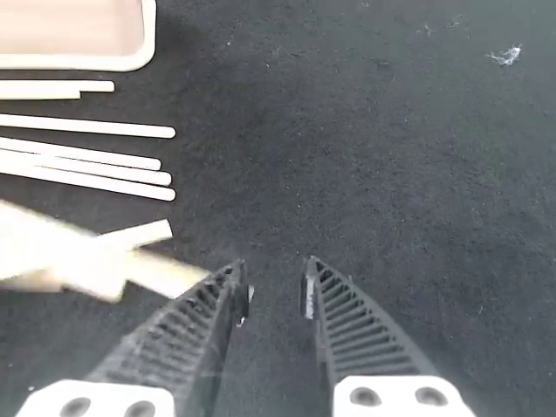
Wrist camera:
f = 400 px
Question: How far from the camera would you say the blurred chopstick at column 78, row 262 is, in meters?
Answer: 0.188

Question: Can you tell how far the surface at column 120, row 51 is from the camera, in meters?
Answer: 0.219

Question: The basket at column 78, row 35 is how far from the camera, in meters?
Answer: 0.207

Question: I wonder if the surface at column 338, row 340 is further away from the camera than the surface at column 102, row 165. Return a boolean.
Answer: False

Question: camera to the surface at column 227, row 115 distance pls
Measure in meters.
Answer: 0.224

